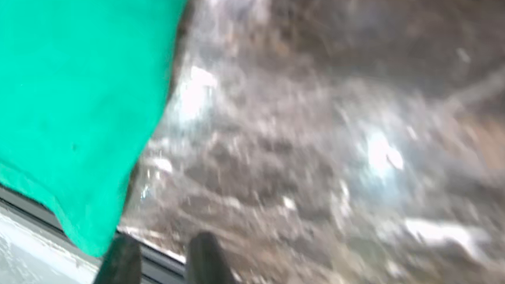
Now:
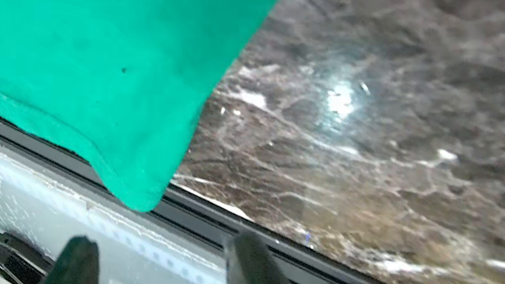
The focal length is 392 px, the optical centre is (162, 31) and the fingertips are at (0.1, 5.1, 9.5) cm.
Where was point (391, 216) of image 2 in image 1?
[284, 257]
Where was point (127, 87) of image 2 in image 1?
[78, 159]
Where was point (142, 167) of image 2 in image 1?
[90, 218]
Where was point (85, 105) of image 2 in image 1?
[49, 168]
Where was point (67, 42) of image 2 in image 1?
[29, 125]
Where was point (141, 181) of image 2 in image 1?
[90, 230]
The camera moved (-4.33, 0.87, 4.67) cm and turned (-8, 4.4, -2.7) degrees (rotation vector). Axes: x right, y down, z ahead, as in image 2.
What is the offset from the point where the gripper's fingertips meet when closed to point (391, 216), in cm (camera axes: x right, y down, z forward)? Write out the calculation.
In image 1: (284, 257)
Lens distortion: small
With the camera's turn undone = (284, 257) rotated by (8, -4.4, 2.7) degrees = (236, 190)
Parallax in x = 236 - 391 = -155 px
Pixels from centre = 236 - 162 = 74 px
Depth = (focal length * move right - pixels from centre * move ahead) / parallax = (392 * (-4.33) - 74 * 4.67) / (-155) = (-1697.36 - 345.58) / (-155) = -2042.94 / (-155) = 13.2 cm
Right of the camera ~ 7.7 cm
Down from the camera ~ 5.8 cm
From the fingertips = (right, down, depth) - fingertips = (7.7, 5.8, 13.2) - (0.1, 5.1, 9.5) = (7.6, 0.7, 3.7) cm
If I closed now, would that point be between the fingertips? no
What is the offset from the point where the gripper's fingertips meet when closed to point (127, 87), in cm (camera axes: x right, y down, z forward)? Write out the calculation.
In image 1: (78, 159)
Lens distortion: small
With the camera's turn undone = (78, 159) rotated by (8, -4.4, 2.7) degrees = (45, 98)
Parallax in x = 45 - 127 = -82 px
Pixels from centre = 45 - 162 = -117 px
Depth = (focal length * move right - pixels from centre * move ahead) / parallax = (392 * (-4.33) - (-117) * 4.67) / (-82) = (-1697.36 - (-546.39)) / (-82) = -1150.97 / (-82) = 14.0 cm
Right of the camera = (x - centre x) * depth / focal length = (127 - 162) * 14.0 / 392 = -1.2 cm
Down from the camera = (y - centre y) * depth / focal length = (87 - 31) * 14.0 / 392 = 2.0 cm
From the fingertips = (right, down, depth) - fingertips = (-1.2, 2.0, 14.0) - (0.1, 5.1, 9.5) = (-1.3, -3.1, 4.5) cm
If I closed now, would that point be between the fingertips? no
